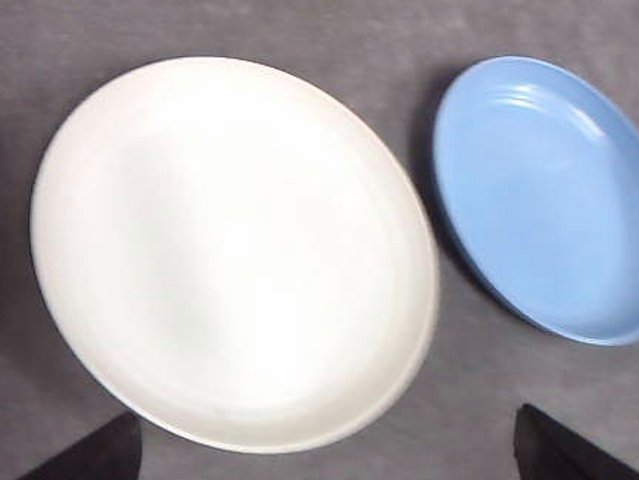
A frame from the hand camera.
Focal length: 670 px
Find the true width of the white plate at [233, 243]. Roughly is fine. About 204mm across.
How far away from the viewer does the blue plate at [560, 203] sit? Roughly is fine. It's 462mm away.
